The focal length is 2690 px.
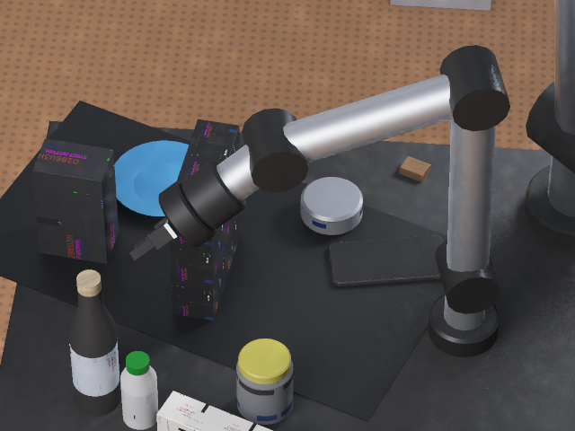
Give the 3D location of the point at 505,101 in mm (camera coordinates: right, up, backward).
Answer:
(259, 136, -3201)

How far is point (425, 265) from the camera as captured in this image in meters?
3.63

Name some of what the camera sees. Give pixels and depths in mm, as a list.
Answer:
- can (331, 206): 3668 mm
- jar (264, 382): 3388 mm

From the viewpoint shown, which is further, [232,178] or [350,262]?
[350,262]

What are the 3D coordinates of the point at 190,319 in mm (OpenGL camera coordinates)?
(-129, -138, -3574)

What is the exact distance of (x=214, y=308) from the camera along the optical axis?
3.56 m

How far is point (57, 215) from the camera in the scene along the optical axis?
3.59 metres

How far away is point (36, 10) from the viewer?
5.17m

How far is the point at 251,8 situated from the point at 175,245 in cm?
175.7

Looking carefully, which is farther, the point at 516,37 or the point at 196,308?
the point at 516,37

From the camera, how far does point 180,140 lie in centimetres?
380.4

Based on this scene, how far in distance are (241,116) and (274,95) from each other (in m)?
0.08

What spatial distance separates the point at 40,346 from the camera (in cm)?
354.3

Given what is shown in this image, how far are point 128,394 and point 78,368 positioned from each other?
0.07 m

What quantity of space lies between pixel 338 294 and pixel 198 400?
284 mm

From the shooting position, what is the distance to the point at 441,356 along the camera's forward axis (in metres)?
3.53

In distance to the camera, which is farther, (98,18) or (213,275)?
(98,18)

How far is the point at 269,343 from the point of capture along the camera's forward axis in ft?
11.22
